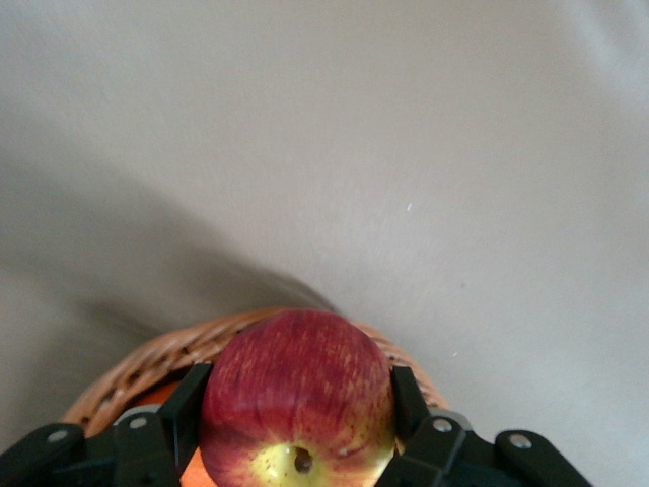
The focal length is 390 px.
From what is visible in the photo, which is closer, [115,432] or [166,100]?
[115,432]

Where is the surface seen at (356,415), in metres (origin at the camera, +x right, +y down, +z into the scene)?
(0.009, 0.050, 0.118)

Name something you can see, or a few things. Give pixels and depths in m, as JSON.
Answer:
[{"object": "apple", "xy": [296, 397], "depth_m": 0.116}]

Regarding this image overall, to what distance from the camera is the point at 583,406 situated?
0.388m

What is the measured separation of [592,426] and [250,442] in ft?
1.392

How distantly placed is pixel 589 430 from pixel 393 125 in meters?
0.375

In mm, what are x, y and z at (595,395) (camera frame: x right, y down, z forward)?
(268, 147, 390)

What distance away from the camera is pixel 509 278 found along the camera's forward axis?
12.81 inches

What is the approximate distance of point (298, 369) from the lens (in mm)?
120

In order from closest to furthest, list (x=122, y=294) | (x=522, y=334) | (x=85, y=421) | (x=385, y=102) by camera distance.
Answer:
(x=85, y=421) → (x=122, y=294) → (x=385, y=102) → (x=522, y=334)

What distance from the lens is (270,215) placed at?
257 millimetres

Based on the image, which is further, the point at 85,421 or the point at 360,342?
the point at 85,421

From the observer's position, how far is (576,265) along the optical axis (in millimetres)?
343

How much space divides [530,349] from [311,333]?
29.4 cm

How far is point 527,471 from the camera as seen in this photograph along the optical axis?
0.092 meters

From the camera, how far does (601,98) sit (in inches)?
12.18

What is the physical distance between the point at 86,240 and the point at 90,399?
3.61 inches

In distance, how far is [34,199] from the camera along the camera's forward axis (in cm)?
21.6
